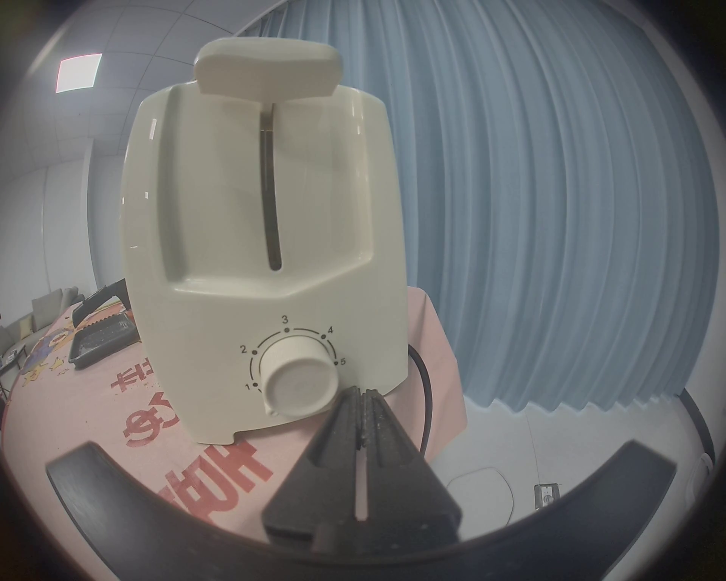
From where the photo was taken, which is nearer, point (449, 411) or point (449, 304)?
point (449, 411)

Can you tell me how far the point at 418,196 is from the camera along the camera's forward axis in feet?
2.231

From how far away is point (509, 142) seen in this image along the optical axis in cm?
49.6

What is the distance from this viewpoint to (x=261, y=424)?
7.5 cm

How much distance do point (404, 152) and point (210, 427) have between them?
0.877 metres

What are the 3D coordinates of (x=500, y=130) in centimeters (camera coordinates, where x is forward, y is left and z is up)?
(49.5, -50.5, 58.5)

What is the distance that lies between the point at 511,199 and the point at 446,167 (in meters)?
0.270

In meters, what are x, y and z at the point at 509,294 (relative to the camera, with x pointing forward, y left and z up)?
(0.672, -0.588, -0.019)

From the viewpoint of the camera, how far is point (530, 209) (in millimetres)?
541

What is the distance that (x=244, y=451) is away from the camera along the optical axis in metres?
0.068

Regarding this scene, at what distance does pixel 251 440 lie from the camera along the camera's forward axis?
7.3 cm

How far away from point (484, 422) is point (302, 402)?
1112mm

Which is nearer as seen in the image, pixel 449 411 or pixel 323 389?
pixel 323 389

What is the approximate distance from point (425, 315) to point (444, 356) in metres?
0.067

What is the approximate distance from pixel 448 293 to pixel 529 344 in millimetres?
439

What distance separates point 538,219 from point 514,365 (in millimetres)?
639

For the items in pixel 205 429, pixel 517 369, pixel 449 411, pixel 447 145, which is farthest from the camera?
pixel 517 369

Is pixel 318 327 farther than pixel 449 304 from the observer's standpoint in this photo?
No

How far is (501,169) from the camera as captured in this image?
1.801 feet

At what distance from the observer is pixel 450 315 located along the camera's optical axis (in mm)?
832

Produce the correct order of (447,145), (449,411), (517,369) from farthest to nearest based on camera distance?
(517,369), (447,145), (449,411)

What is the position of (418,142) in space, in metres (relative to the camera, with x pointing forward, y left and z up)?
(0.617, -0.212, 0.560)

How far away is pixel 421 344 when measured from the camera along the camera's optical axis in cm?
24.5
